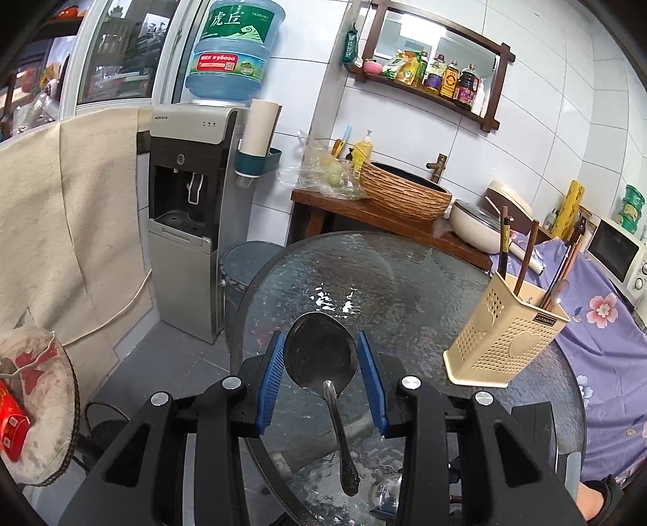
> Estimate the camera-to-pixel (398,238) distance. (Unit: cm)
Approx. 68.6 centimeters.
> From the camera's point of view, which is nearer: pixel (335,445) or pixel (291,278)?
Pixel (335,445).
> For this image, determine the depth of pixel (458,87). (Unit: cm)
Approx. 77.0 centimeters.
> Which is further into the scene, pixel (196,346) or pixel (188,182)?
Pixel (196,346).
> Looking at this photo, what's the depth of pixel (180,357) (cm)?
Approx. 91.0 centimeters.
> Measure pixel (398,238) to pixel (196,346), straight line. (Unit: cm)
Approx. 94.6 centimeters.
